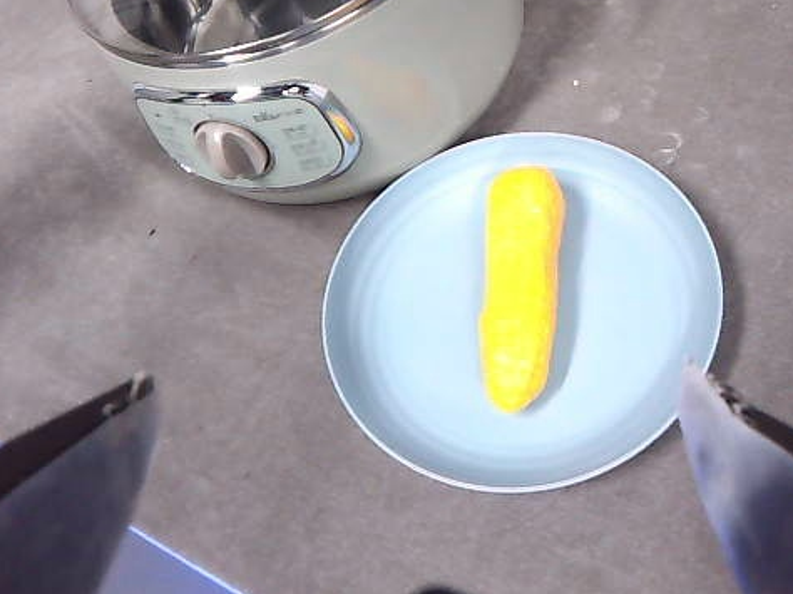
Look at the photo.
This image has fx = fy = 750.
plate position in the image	x=631, y=286
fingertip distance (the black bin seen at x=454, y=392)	not in frame
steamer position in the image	x=414, y=52
